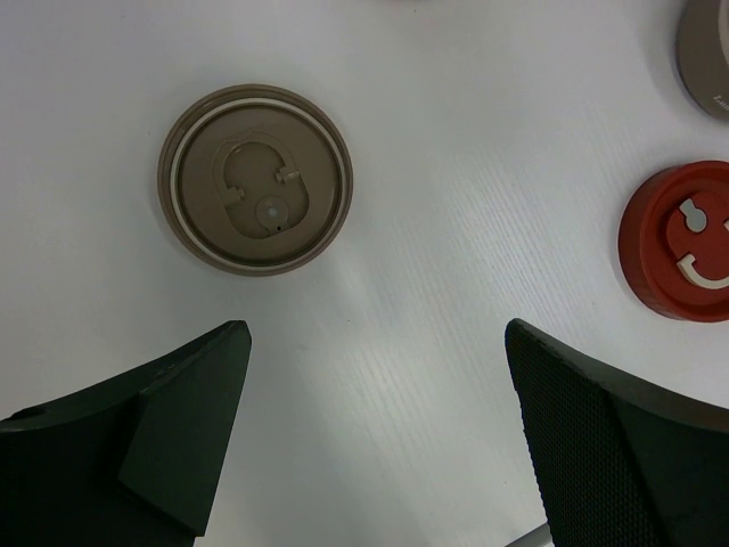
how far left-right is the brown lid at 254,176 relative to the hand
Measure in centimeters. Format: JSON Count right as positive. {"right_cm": -7.4}
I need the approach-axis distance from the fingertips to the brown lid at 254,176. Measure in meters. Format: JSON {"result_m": 0.140}
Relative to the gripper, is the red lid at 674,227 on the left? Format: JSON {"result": false}
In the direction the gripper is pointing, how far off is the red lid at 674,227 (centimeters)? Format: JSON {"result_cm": 14.0}
